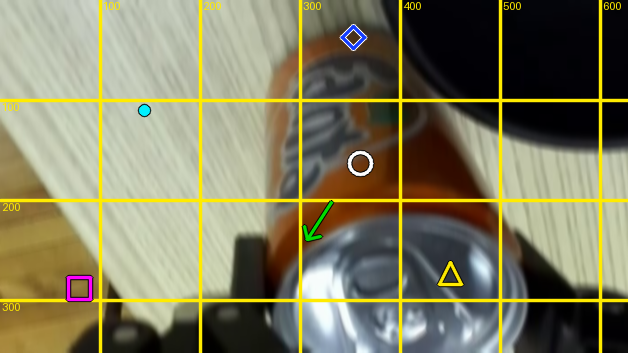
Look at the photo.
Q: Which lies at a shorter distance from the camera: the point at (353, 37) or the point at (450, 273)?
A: the point at (450, 273)
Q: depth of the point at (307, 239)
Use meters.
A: 0.134 m
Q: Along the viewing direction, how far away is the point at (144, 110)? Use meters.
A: 0.224 m
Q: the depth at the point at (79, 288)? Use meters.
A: 1.202 m
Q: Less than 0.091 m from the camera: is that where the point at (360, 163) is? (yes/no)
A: no
